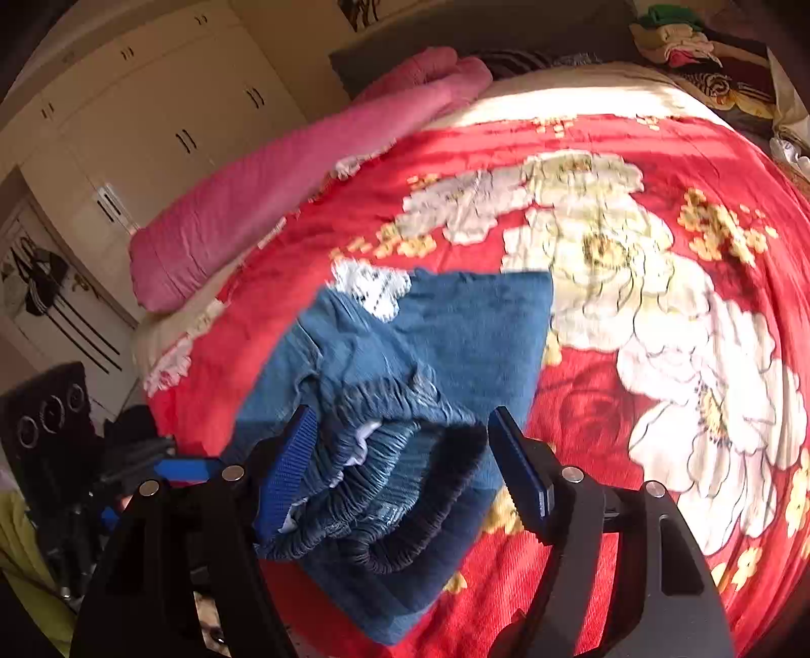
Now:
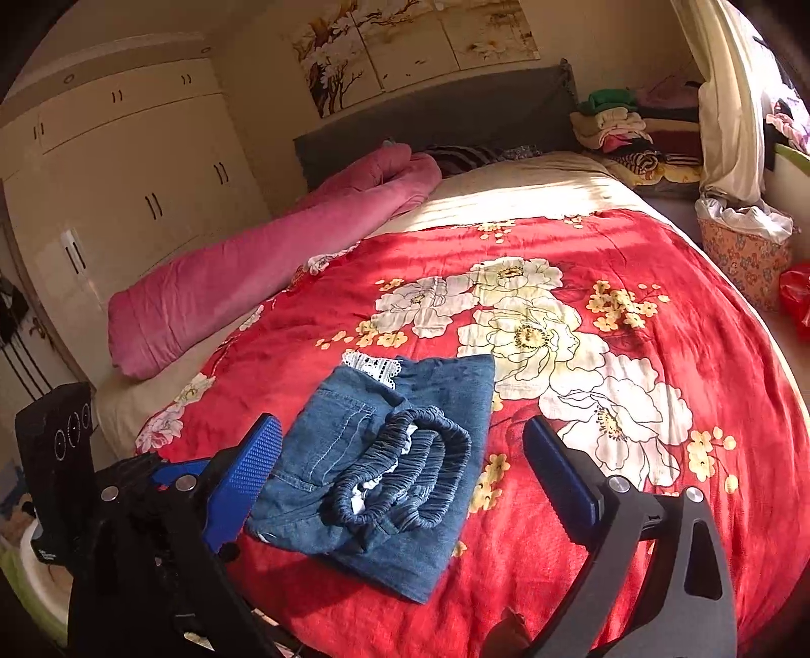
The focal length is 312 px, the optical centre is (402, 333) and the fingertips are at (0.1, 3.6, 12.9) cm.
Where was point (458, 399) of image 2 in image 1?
[491, 338]
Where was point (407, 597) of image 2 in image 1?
[368, 637]
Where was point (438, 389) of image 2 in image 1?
[461, 319]
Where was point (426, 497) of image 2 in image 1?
[398, 521]
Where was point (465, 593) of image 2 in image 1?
[451, 642]
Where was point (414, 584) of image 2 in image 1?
[378, 625]
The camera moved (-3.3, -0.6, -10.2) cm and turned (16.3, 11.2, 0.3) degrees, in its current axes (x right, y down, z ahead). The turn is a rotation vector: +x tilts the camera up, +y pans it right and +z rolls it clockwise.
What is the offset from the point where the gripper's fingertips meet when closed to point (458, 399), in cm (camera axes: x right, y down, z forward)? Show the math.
Match in image 1: (491, 338)
Lens distortion: small
Corrected for the turn = (491, 338) rotated by (-16.3, -11.2, -0.3) degrees = (430, 428)
Disparity in y = 428 - 399 = 29 px
Pixels from centre = 428 - 333 = 95 px
Depth = (focal length * move down - pixels from centre * move ahead) / disparity = (312 * (-0.6) - 95 * (-10.2)) / 29 = (-187.2 - (-969)) / 29 = 781.8 / 29 = 27.0 cm
Right of the camera ~ 5.0 cm
Down from the camera ~ 5.9 cm
From the fingertips = (right, down, depth) - fingertips = (5.0, 5.9, 27.0) - (0.1, 3.6, 12.9) = (4.9, 2.3, 14.1) cm
Would the fingertips close on that exact spot? no
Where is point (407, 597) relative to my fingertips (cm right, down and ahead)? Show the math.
Match in image 1: (368, 637)
Lens distortion: too large to triangulate
Depth ~ 14.8 cm
Right of the camera ~ 0.3 cm
Down from the camera ~ 17.2 cm
From the fingertips = (right, down, depth) - fingertips = (0.3, 17.2, 14.8) - (0.1, 3.6, 12.9) = (0.2, 13.6, 1.9) cm
Would the fingertips close on that exact spot? no
